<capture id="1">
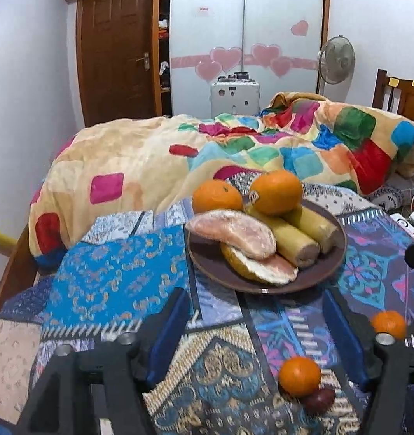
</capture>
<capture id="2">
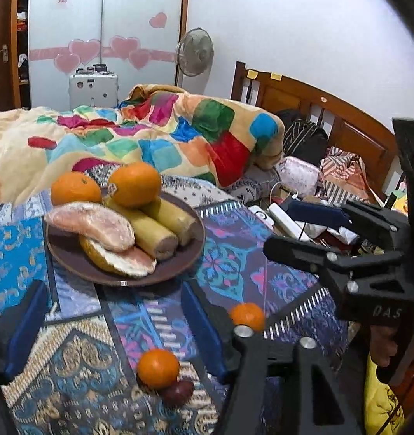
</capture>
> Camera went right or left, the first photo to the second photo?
right
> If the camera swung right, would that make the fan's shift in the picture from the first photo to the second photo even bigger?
yes
